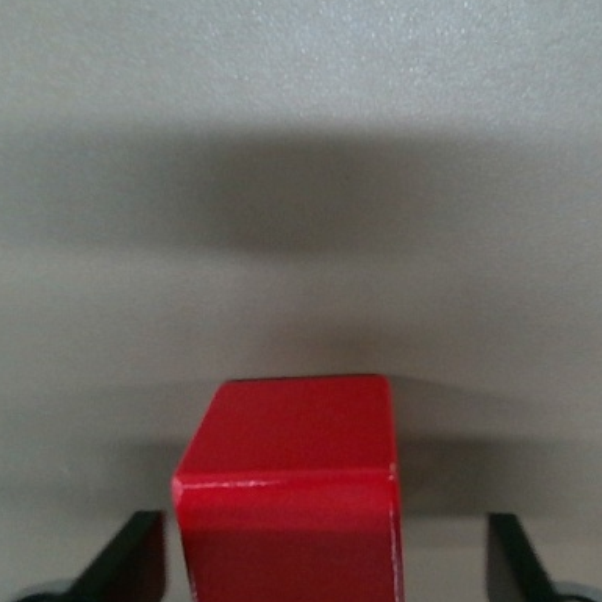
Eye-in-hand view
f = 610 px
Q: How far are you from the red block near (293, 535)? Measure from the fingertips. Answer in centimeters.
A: 3.4 centimeters
